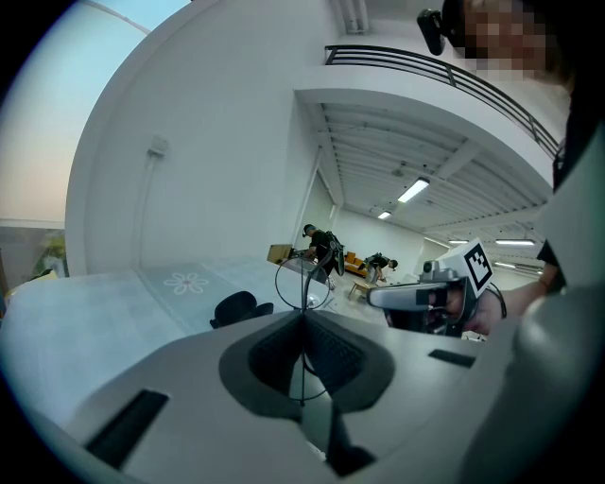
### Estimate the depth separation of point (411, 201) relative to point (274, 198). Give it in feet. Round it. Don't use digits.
five feet

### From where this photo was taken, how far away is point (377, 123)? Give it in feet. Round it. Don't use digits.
four feet

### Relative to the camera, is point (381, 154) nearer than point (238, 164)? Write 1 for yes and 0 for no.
0

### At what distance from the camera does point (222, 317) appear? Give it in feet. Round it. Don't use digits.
one foot

